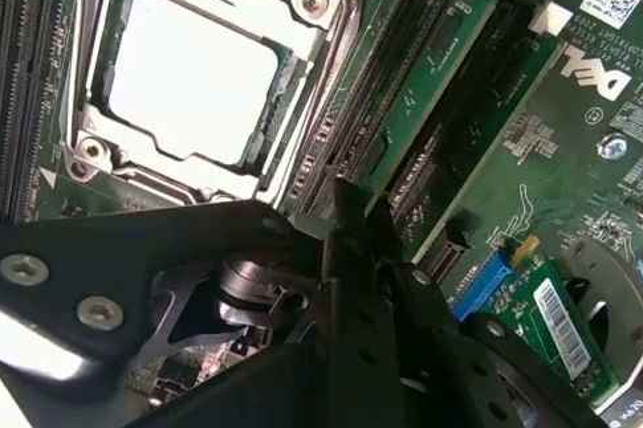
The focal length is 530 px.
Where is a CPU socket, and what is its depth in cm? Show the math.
Pixel: (216, 40)
Opposite edges: (80, 47), (335, 81)
Span in pixels = √((335 - 80)² + (81 - 47)²) = 257 px
True span ≈ 7.6 cm
Depth = focal length × true span / span in pixels = 530 × 7.6 / 257 = 15.7 cm
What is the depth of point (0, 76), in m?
0.162
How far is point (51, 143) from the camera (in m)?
0.175
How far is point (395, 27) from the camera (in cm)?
14.5
